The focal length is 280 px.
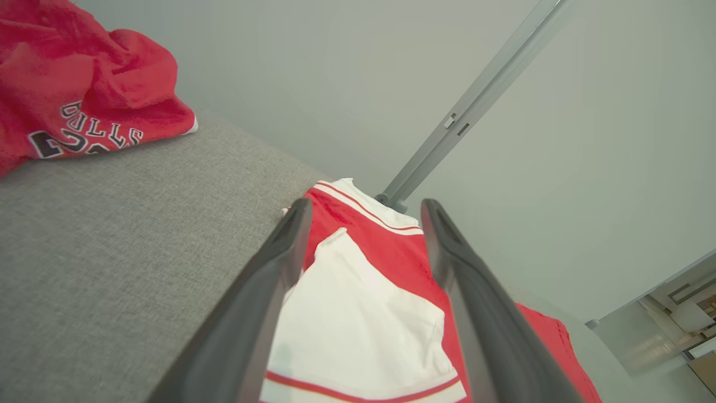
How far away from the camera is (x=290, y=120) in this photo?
622 millimetres

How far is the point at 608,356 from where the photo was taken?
0.46 meters

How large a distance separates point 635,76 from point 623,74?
30 millimetres

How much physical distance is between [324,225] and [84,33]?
250mm

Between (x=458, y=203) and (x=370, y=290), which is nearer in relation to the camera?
(x=370, y=290)

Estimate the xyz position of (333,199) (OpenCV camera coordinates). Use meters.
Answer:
(-0.026, 0.008, 0.290)

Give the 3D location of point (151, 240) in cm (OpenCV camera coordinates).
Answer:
(-12.4, 2.9, 16.1)

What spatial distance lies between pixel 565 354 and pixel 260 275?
453 mm

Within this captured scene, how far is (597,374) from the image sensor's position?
14.51 inches

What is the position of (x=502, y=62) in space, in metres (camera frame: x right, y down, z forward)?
(0.303, -0.270, 0.560)

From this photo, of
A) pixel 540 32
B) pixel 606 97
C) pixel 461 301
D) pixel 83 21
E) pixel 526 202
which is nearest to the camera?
pixel 461 301

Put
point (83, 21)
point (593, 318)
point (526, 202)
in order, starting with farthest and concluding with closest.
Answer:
point (593, 318) → point (526, 202) → point (83, 21)

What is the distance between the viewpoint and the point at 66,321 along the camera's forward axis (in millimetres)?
114

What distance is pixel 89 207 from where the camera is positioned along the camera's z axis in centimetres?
15.4

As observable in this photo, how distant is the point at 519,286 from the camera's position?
0.47 metres

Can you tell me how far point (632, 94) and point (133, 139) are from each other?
0.90 metres

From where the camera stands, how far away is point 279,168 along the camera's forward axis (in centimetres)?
30.5

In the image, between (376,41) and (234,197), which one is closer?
(234,197)

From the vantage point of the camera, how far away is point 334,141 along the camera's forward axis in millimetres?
649

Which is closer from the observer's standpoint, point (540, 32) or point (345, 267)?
point (345, 267)

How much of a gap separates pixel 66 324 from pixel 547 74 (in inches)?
30.45

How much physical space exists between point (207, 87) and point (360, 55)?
334 millimetres

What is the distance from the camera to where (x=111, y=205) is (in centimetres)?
16.3
